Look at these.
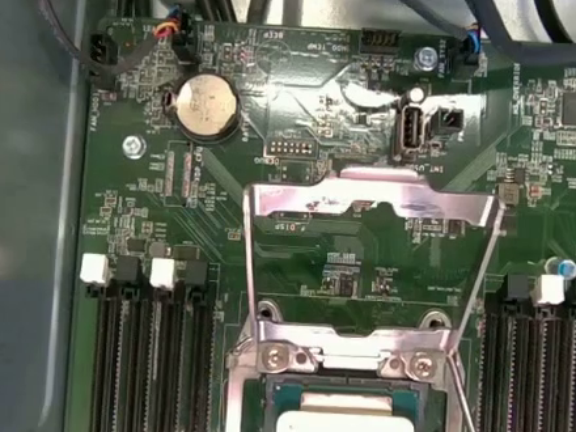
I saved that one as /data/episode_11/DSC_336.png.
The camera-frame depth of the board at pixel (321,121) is 174 millimetres.
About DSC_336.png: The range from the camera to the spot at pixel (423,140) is 158 millimetres.
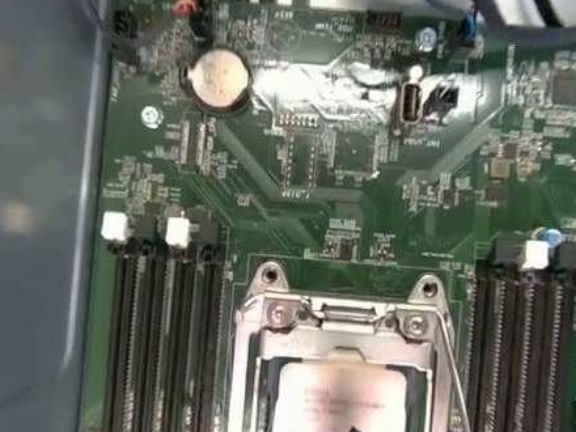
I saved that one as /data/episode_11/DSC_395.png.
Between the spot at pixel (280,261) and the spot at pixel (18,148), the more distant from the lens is the spot at pixel (280,261).
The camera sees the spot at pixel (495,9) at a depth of 157 millimetres.
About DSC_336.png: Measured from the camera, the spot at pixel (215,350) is 167 millimetres away.
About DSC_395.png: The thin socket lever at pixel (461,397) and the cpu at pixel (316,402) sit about 51 millimetres from each other.
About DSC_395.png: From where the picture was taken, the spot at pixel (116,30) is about 183 millimetres away.
